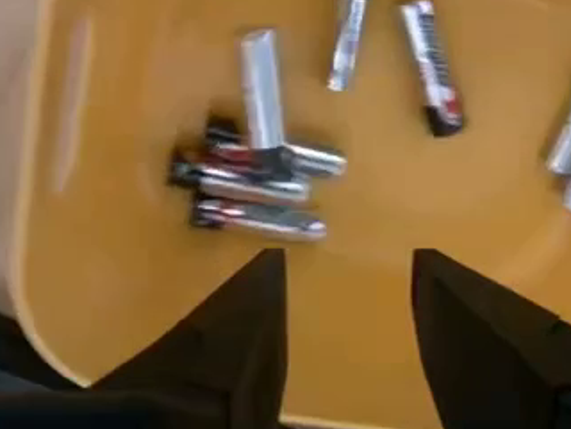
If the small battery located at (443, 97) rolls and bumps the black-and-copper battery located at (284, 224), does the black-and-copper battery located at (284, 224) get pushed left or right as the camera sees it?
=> left
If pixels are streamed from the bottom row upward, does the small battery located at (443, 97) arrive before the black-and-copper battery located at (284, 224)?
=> no
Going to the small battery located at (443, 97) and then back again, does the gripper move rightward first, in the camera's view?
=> yes
